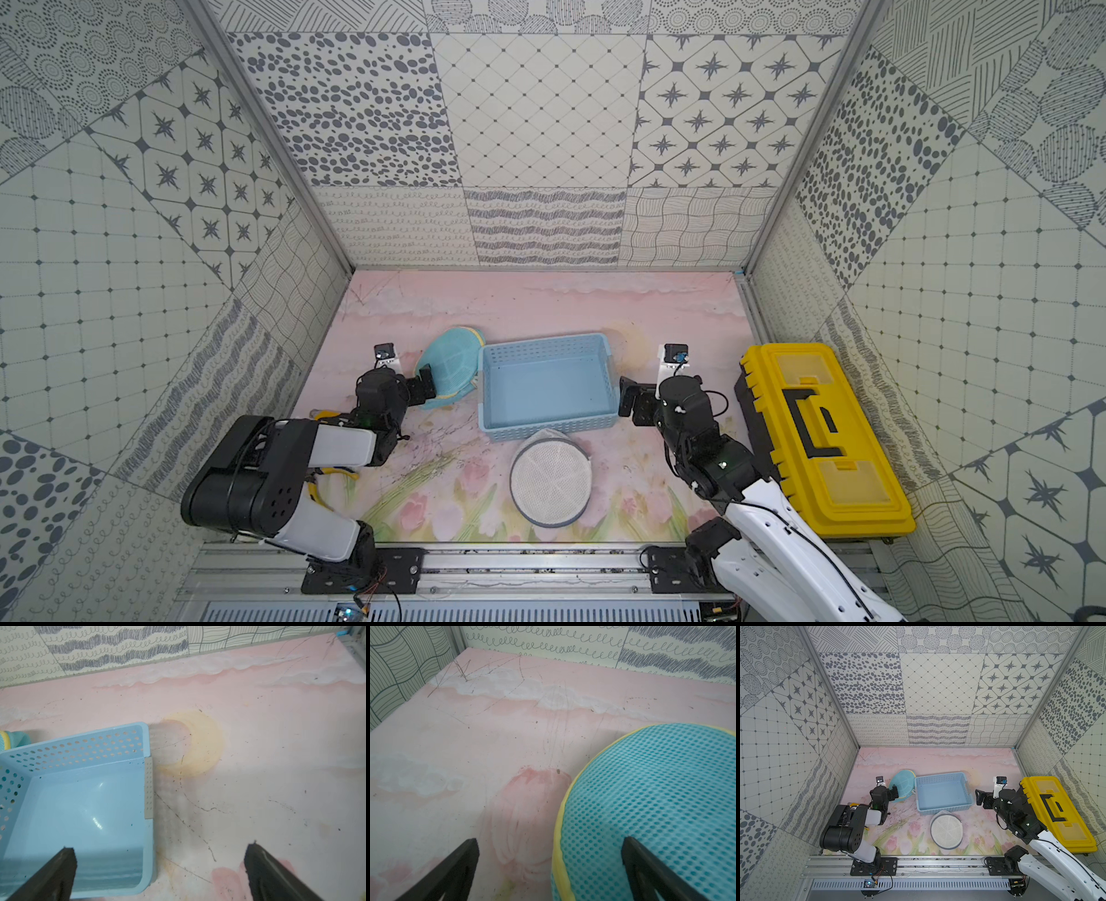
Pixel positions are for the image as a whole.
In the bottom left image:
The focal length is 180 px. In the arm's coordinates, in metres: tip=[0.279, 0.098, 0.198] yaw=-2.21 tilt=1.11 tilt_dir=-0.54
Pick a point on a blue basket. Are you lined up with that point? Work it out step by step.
Blue basket: at (68, 806)
Spot straight below the gripper: (188, 880)
Offset right in the image: about -0.210 m
Offset up in the image: about 0.108 m
Image right, in the arm's axes = (cos(yaw), sin(yaw)) = (cos(-2.21), sin(-2.21)) = (-0.597, -0.803)
Image up, in the arm's axes = (-sin(yaw), cos(yaw)) = (0.803, -0.597)
Move = offset right * image right + offset up * image up = -0.210 * (-0.597, -0.803) + 0.108 * (0.803, -0.597) = (0.212, 0.104) m
New position = tip + move = (0.279, 0.098) + (0.212, 0.104) = (0.491, 0.202) m
Length of the move = sqrt(0.212^2 + 0.104^2) = 0.236 m
Lined up (within 0.02 m)? 0.236 >= 0.02, so no
